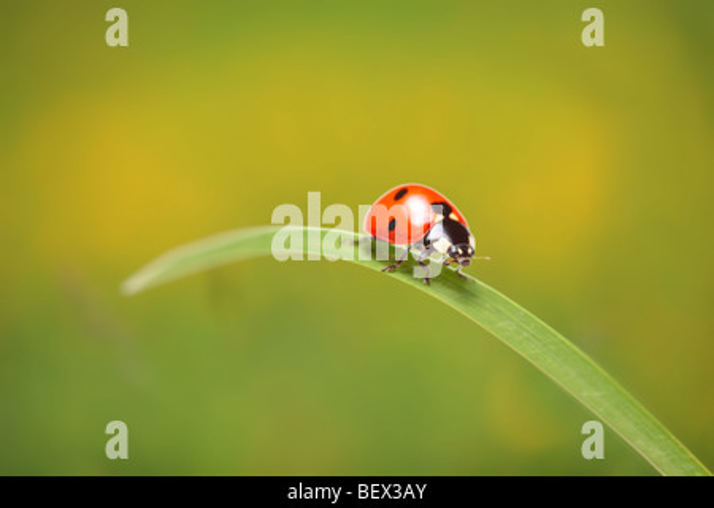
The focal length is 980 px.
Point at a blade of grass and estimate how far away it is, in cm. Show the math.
Position in the image: (479, 313)
Endpoints: (170, 251), (708, 470)
Size in pixels = √((708 − 170)² + (470 − 251)²) = 581 px
Physical size ≈ 3.1 cm
Depth = focal length × physical size / size in pixels = 980 × 3.1 / 581 = 5.2 cm
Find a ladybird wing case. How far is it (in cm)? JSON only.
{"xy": [408, 213], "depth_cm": 6.1}
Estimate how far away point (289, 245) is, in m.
0.055
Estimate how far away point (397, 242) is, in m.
0.060
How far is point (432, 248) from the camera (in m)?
0.061
